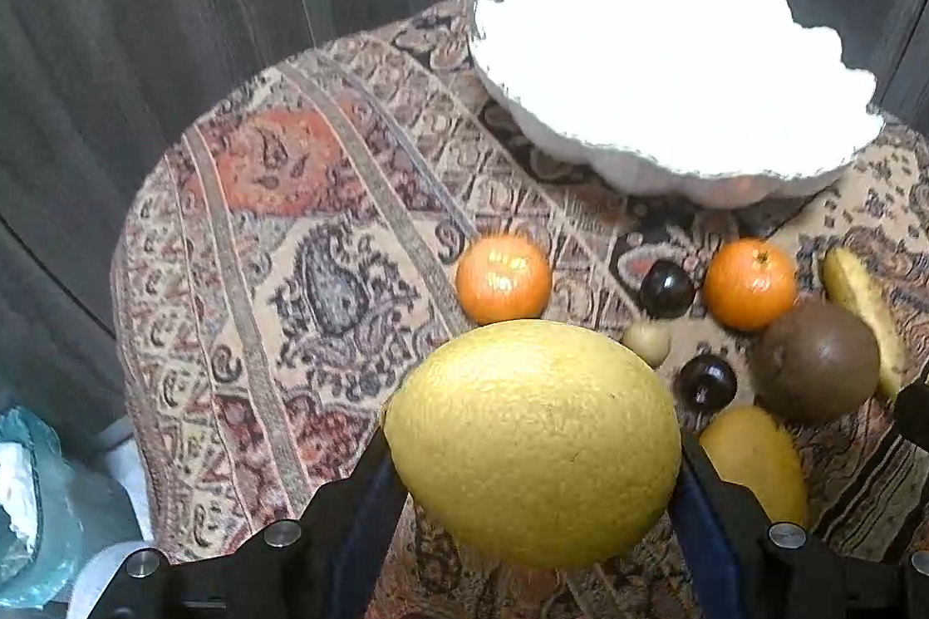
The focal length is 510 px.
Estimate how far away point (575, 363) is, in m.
0.092
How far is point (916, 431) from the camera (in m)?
0.124
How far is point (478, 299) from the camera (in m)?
0.229
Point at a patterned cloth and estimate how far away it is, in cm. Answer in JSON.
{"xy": [288, 253], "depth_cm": 27.1}
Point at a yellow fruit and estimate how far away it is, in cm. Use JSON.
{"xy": [533, 436], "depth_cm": 8.4}
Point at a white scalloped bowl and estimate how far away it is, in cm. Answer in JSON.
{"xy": [690, 87], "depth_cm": 35.8}
